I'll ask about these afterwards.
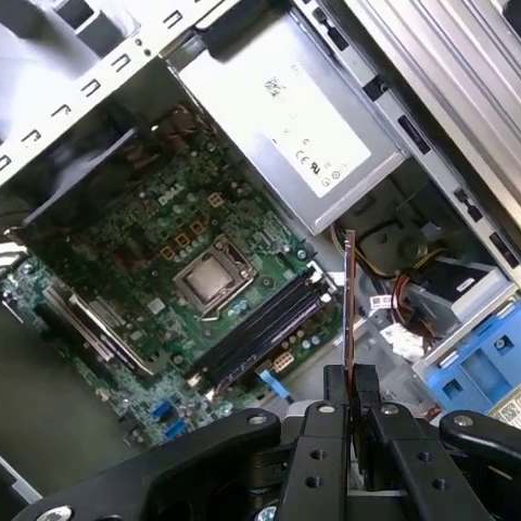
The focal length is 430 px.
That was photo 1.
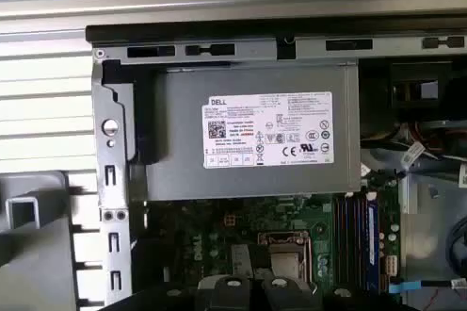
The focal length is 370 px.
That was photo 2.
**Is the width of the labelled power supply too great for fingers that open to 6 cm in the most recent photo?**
yes

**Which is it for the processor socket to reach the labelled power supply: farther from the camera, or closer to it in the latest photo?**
closer

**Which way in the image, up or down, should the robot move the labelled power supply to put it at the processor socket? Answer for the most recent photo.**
down

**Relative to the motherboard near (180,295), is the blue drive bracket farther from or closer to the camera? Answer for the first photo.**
closer

